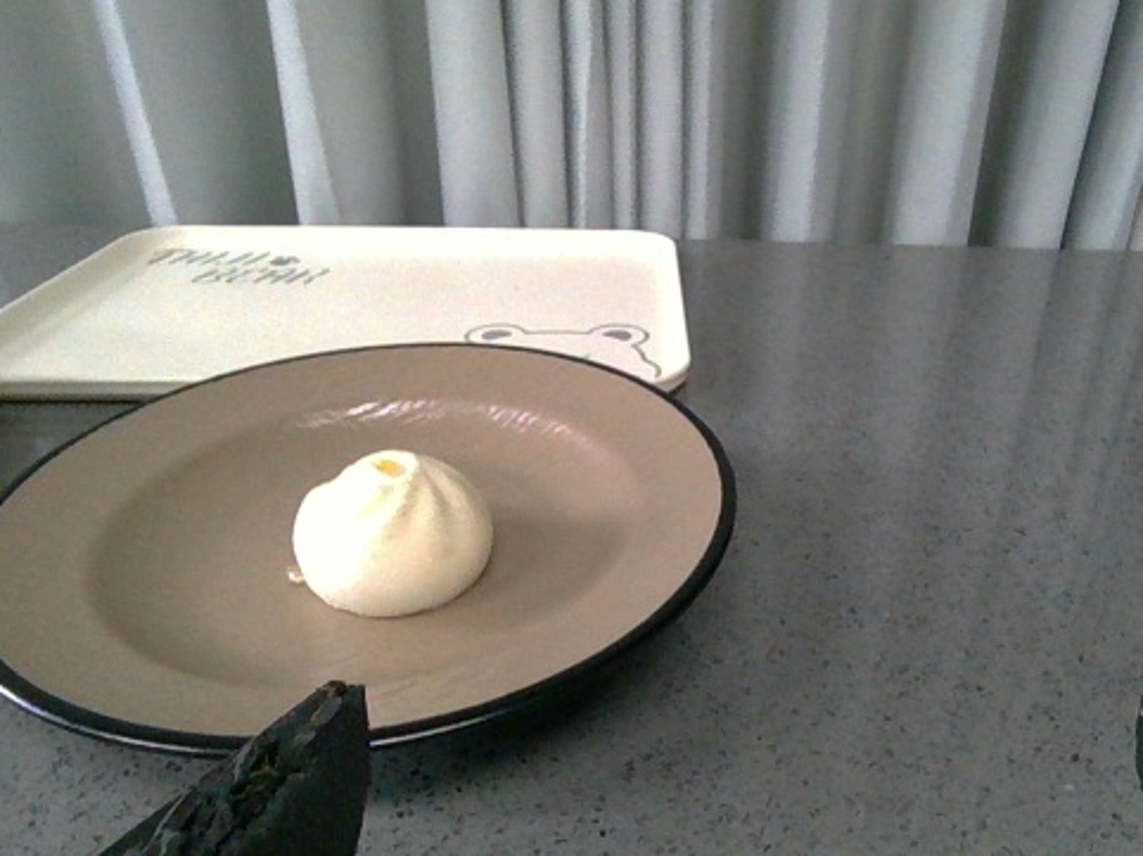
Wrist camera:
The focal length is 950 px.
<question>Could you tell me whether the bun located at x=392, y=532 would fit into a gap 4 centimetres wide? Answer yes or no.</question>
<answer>no</answer>
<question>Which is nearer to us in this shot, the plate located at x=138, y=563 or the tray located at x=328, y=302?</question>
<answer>the plate</answer>
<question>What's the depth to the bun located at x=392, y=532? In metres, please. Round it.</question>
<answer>approx. 0.27 metres</answer>
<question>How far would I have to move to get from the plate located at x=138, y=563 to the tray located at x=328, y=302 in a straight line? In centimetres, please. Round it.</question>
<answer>approx. 33 centimetres</answer>
